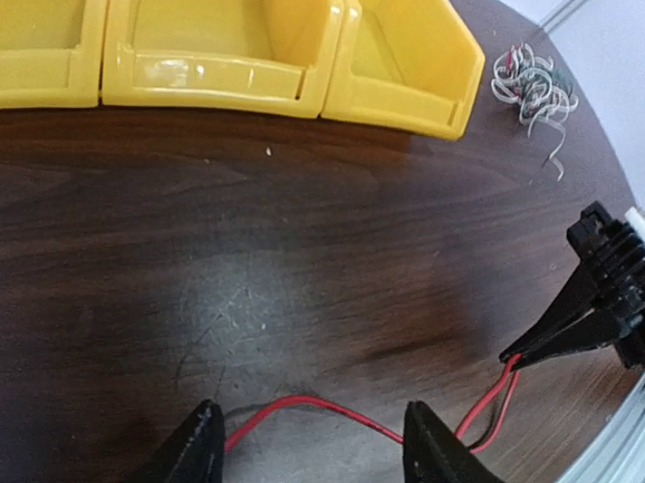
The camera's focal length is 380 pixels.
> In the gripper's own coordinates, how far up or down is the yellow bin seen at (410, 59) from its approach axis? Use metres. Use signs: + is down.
-0.096
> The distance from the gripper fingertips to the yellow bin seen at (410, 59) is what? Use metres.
0.293
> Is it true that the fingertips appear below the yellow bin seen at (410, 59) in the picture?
yes
